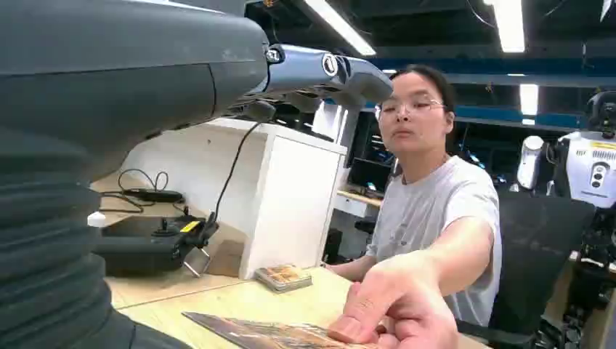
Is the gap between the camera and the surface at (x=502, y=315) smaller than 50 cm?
No
